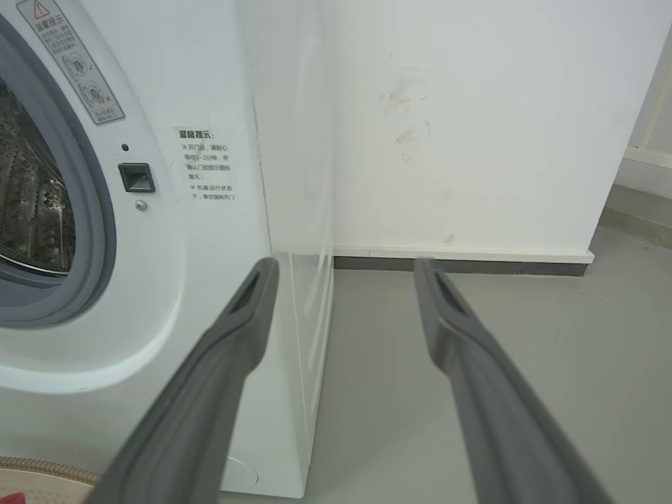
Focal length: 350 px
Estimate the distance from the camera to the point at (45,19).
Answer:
Around 20.7 cm.
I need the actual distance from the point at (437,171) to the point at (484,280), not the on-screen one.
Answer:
Around 33.1 cm.
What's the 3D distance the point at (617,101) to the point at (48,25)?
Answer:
Around 95.9 cm.
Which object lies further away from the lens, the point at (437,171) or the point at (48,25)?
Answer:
The point at (437,171).
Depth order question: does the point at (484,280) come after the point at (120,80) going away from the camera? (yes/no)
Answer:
Yes.
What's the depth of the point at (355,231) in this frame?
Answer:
Around 94.8 cm.
